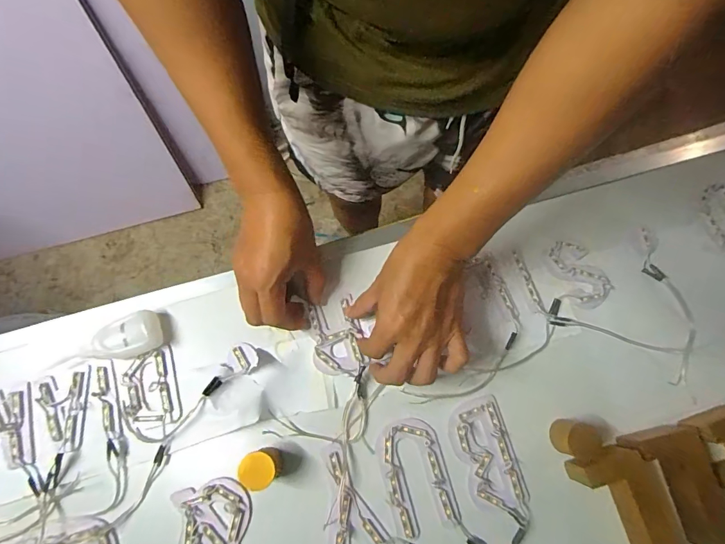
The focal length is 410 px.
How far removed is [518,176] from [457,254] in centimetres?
8.0

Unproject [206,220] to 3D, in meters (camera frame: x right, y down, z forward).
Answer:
(-0.486, -0.159, 1.310)

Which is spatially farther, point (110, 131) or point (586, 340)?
point (110, 131)

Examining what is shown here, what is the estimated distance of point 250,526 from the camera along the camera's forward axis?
1.294ft

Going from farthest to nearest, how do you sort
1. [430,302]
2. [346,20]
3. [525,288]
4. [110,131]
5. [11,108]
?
1. [110,131]
2. [11,108]
3. [525,288]
4. [346,20]
5. [430,302]

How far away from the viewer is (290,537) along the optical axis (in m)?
0.392

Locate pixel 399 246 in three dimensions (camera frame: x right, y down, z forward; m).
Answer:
(0.034, -0.023, 0.376)

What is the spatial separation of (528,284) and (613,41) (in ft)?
0.841

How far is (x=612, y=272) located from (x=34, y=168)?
142.5cm

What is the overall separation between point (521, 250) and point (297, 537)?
14.88 inches

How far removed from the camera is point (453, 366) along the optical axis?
1.239 feet

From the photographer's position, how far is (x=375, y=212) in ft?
3.202

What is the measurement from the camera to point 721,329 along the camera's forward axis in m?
0.439

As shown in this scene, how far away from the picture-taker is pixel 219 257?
1.284 meters

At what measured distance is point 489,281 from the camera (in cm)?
45.6

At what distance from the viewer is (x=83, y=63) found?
1.202m

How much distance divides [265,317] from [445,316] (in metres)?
0.175

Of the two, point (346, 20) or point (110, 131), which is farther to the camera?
point (110, 131)

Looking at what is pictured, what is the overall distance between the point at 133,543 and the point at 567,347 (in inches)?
18.82

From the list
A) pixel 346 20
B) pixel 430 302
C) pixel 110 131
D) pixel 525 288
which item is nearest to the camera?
pixel 430 302

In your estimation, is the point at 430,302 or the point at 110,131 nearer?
the point at 430,302

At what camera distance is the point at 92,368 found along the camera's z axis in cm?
43.8

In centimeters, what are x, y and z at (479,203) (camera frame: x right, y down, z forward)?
(9.4, -5.5, 33.0)
